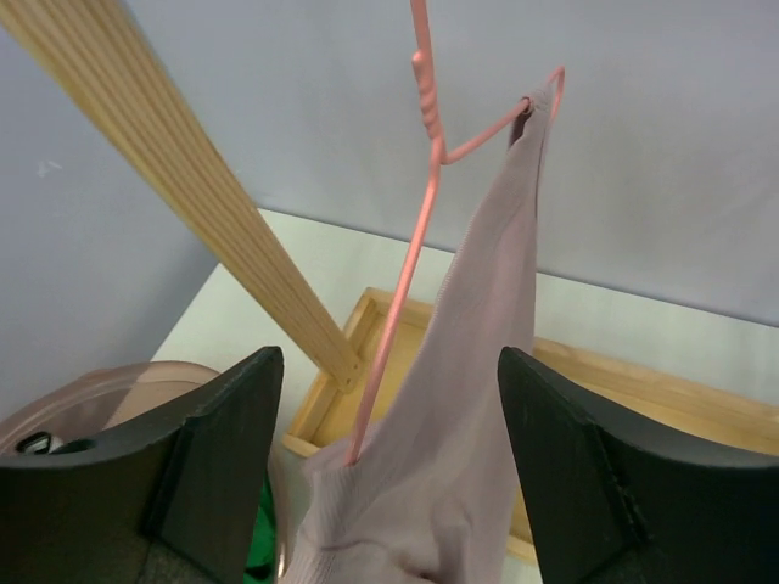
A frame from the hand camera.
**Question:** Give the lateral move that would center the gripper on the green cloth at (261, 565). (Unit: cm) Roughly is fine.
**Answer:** 13 centimeters left or so.

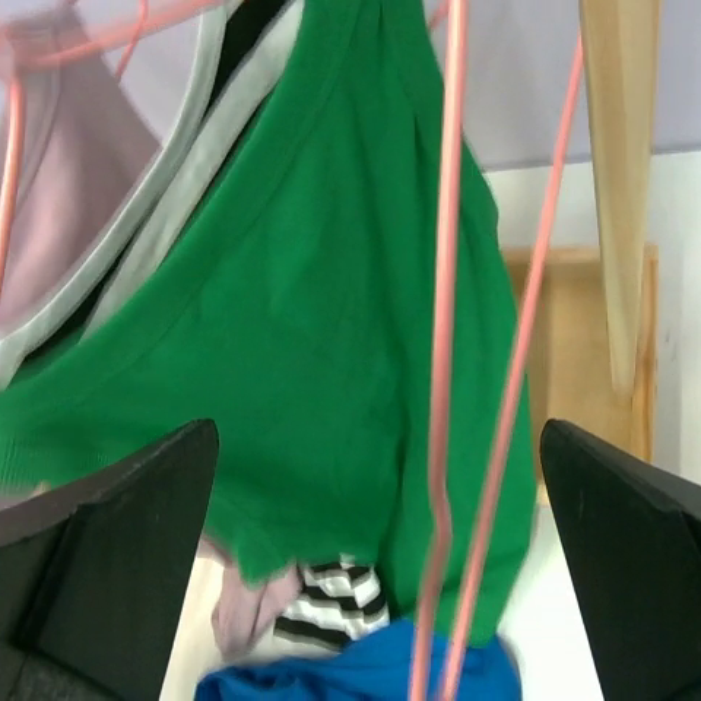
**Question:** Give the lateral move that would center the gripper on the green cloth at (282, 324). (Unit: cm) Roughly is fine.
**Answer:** 5 centimeters left or so.

